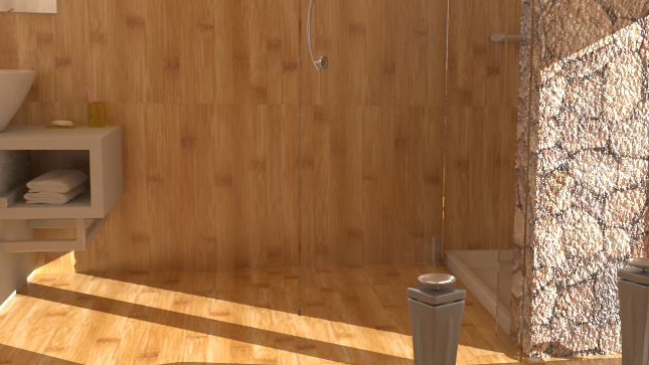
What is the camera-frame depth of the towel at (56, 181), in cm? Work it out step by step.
Edges: (29, 181), (85, 181)
Real size parallel to the image plane ≈ 19.6 cm
Apparent size = 85 − 29 = 56 px
Focal length ≈ 890 px
Distance from the camera = focal length × real size / apparent size = 890 × 19.6 / 56 = 311.5 cm
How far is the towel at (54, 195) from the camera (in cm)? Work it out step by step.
Edges: (24, 198), (83, 191)
Real size parallel to the image plane ≈ 20.6 cm
Apparent size = √((83 − 24)² + (198 − 191)²) = 59 px
Distance from the camera = focal length × real size / apparent size = 890 × 20.6 / 59 = 310.7 cm
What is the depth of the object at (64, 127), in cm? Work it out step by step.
Edges: (44, 126), (79, 126)
Real size parallel to the image plane ≈ 12.9 cm
Apparent size = 79 − 44 = 35 px
Distance from the camera = focal length × real size / apparent size = 890 × 12.9 / 35 = 328.0 cm
